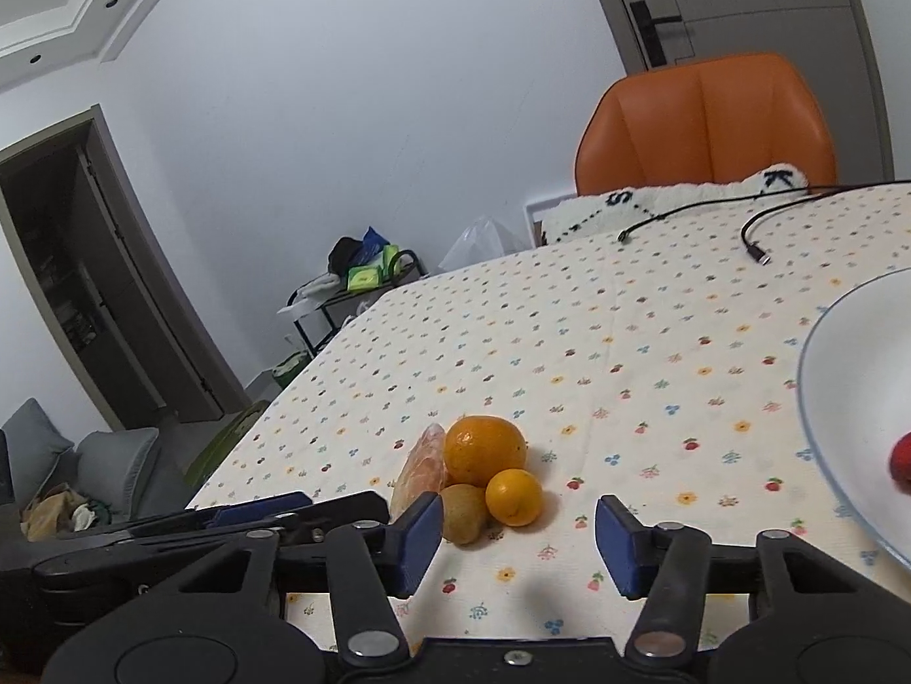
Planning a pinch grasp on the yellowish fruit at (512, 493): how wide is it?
roughly 0.024 m
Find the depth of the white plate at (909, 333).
Approximately 0.180 m.
